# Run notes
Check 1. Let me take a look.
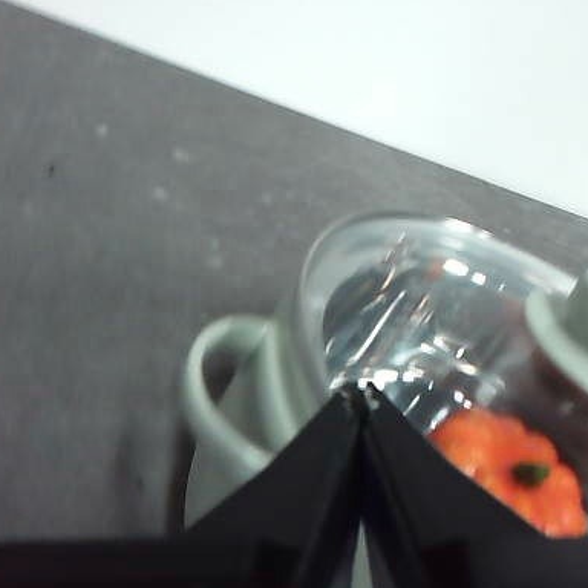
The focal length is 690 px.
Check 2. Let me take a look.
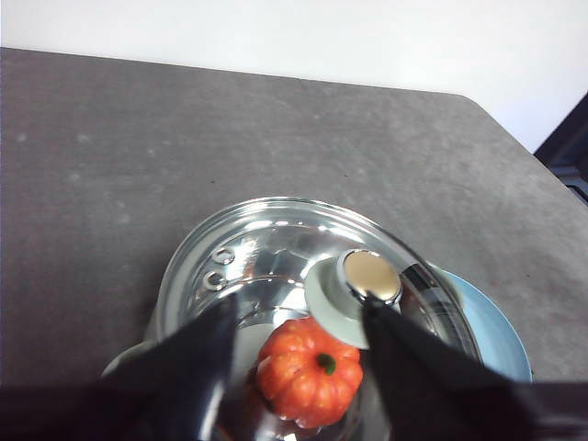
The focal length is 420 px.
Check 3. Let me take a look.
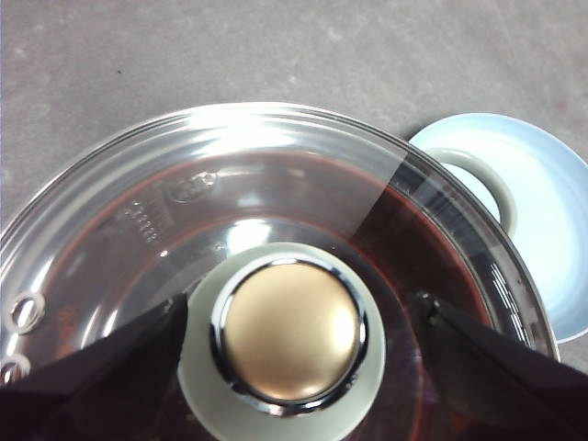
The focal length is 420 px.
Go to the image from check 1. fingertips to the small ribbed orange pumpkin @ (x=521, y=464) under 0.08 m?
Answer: No.
